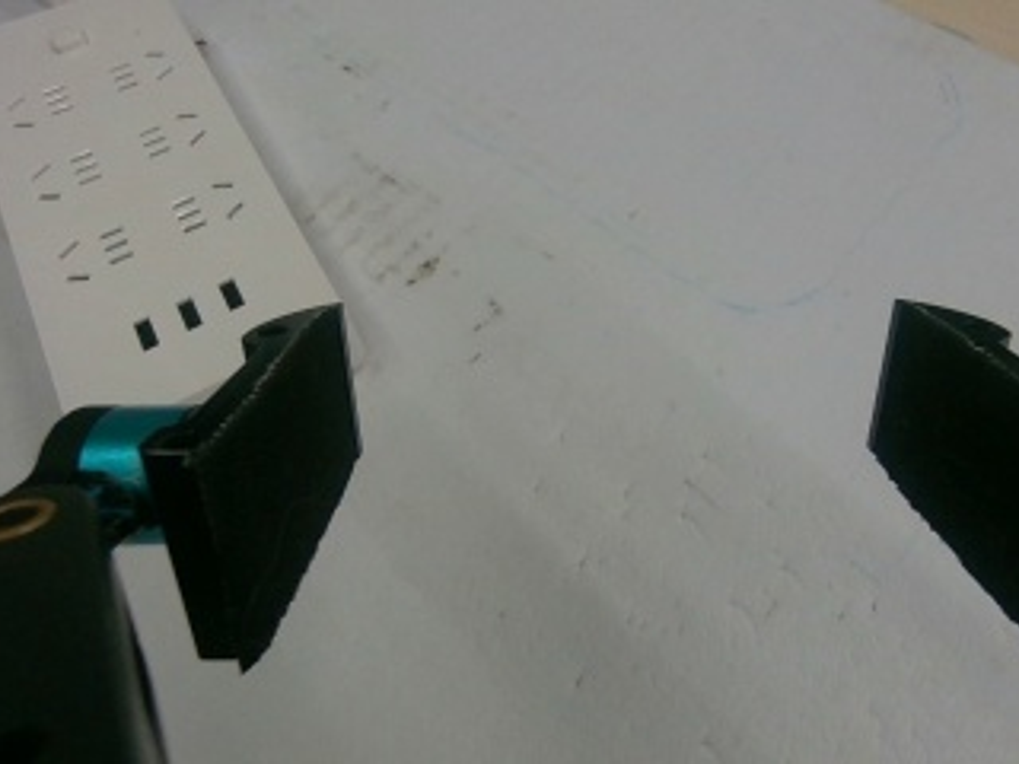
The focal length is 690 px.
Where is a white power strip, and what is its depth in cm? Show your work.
Position in the image: (160, 246)
Edge pixels: (11, 239), (255, 158)
Apparent size = sqrt((255 - 11)^2 + (239 - 158)^2) = 257 px
Real size ≈ 8.5 cm
Depth = focal length * real size / apparent size = 690 * 8.5 / 257 = 22.8 cm
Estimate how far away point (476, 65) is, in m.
0.32
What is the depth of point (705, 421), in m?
0.23
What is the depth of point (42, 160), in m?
0.25
